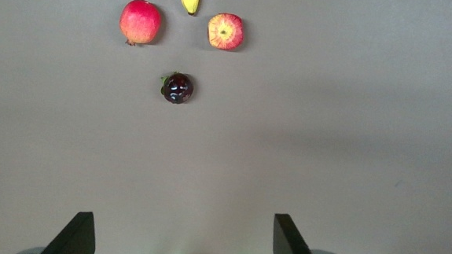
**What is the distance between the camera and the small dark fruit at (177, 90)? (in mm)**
589 millimetres

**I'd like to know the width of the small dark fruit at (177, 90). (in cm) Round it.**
6 centimetres

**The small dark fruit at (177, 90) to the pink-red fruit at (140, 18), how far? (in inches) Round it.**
6 inches

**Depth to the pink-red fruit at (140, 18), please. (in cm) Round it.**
54 centimetres

